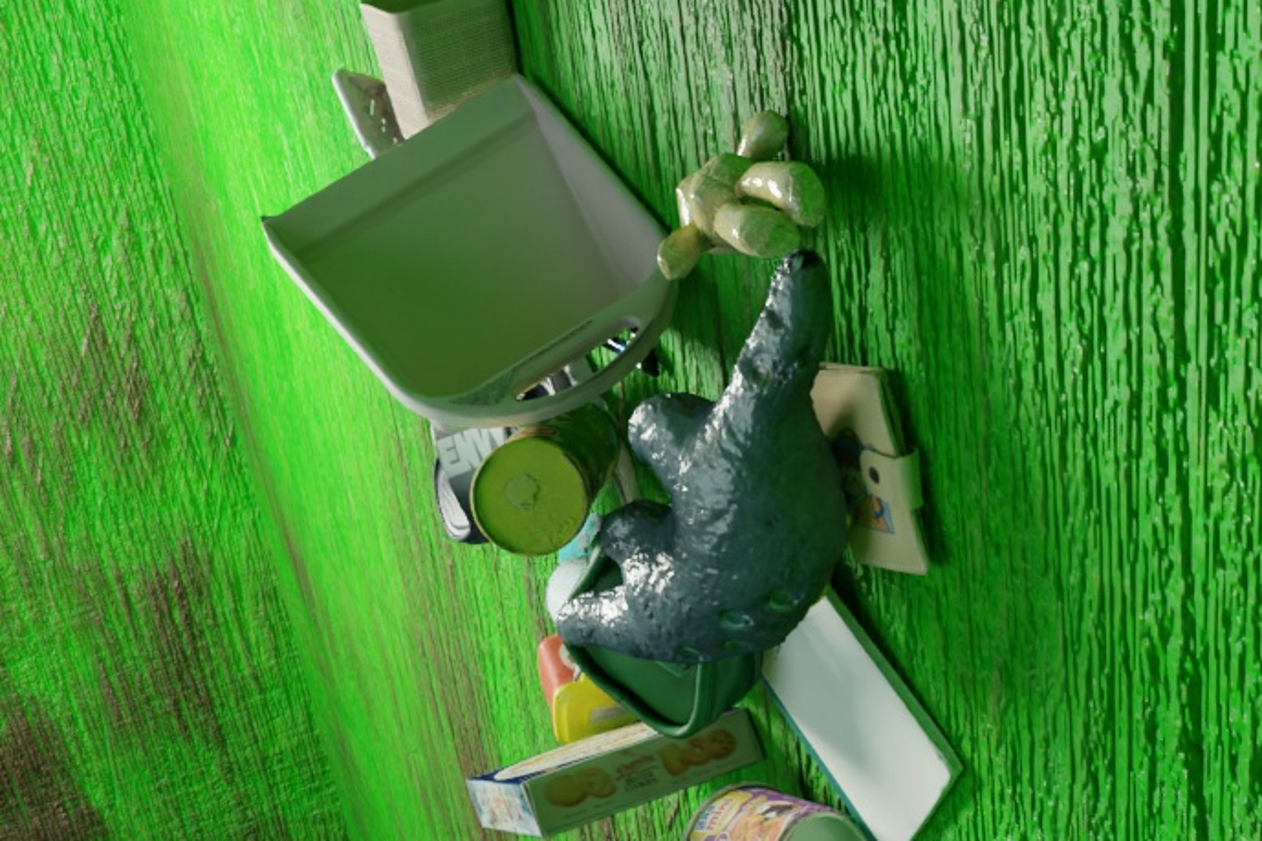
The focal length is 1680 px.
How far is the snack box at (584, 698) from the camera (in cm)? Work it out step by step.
Edge pixels: (548, 635), (582, 739)
Physical size across the view ≈ 9.2 cm
Size in pixels = sqrt((582 - 548)^2 + (739 - 635)^2) = 109 px
Depth = focal length * physical size / size in pixels = 1680 * 9.2 / 109 = 141.8 cm
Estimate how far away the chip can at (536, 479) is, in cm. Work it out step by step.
Edge pixels: (601, 402), (513, 553)
Physical size across the view ≈ 11.3 cm
Size in pixels = sqrt((601 - 513)^2 + (553 - 402)^2) = 175 px
Depth = focal length * physical size / size in pixels = 1680 * 11.3 / 175 = 108.5 cm
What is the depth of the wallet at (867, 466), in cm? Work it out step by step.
Edge pixels: (849, 364), (900, 573)
Physical size across the view ≈ 11.6 cm
Size in pixels = sqrt((900 - 849)^2 + (573 - 364)^2) = 215 px
Depth = focal length * physical size / size in pixels = 1680 * 11.6 / 215 = 90.6 cm
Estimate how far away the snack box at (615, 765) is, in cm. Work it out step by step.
Edge pixels: (478, 818), (754, 726)
Physical size across the view ≈ 22.1 cm
Size in pixels = sqrt((754 - 478)^2 + (818 - 726)^2) = 291 px
Depth = focal length * physical size / size in pixels = 1680 * 22.1 / 291 = 127.6 cm
